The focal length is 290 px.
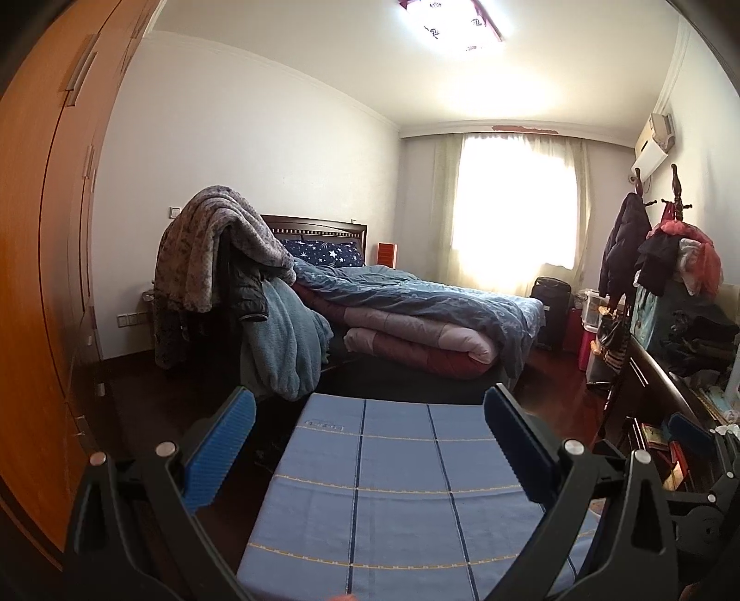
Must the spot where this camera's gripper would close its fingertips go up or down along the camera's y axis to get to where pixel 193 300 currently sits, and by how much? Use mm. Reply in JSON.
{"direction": "up", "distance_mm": 52}

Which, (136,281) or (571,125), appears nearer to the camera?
(136,281)

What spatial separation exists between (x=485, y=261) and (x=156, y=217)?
3.34 m

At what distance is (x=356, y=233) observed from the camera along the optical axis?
320.6 centimetres

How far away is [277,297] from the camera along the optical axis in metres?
0.87

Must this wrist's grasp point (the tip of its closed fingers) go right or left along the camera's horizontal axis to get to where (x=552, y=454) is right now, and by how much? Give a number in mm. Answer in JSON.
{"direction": "right", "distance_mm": 55}

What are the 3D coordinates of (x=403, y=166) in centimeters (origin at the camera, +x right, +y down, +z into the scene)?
(44.9, -199.9, 365.9)

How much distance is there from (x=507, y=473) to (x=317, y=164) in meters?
2.90

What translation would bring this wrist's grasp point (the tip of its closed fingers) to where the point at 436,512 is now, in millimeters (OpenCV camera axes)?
(107, 301, 239)

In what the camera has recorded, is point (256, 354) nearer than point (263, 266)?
Yes

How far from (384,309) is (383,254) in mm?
2567

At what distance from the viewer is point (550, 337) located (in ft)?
8.34

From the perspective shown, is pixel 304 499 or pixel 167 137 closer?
pixel 304 499

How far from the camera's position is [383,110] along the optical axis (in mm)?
2962

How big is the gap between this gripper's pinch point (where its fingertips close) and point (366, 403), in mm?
614

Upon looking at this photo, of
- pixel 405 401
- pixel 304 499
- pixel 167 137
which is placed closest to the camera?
pixel 304 499

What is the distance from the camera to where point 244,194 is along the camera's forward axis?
6.781 ft

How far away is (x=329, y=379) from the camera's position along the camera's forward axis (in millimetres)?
1066

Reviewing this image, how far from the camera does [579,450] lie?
0.198ft

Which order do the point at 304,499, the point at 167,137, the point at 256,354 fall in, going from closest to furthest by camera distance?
1. the point at 304,499
2. the point at 256,354
3. the point at 167,137

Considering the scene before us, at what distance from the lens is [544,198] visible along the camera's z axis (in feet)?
8.64

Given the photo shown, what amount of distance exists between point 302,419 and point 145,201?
1.91m

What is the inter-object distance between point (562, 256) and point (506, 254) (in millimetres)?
685

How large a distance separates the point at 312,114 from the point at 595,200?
317.9cm

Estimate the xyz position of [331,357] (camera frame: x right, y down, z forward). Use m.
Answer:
(-0.159, 0.199, 1.116)

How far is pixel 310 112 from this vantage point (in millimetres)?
2324

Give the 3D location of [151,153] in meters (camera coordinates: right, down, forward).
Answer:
(-1.558, -1.094, 1.331)
